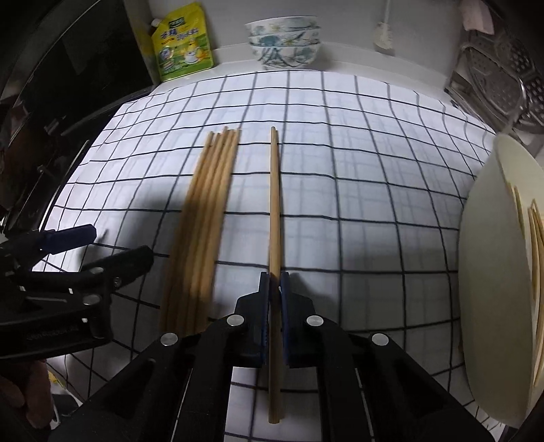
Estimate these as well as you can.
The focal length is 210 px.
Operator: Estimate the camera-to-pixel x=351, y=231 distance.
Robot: Maybe 141 mm.
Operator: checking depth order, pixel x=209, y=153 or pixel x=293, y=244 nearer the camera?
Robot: Pixel x=293, y=244.
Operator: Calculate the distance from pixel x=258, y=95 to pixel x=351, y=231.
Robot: Roughly 211 mm.
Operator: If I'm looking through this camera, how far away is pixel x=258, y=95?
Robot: Looks like 229 mm.
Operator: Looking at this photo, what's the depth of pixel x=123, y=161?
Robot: It's about 201 mm away.
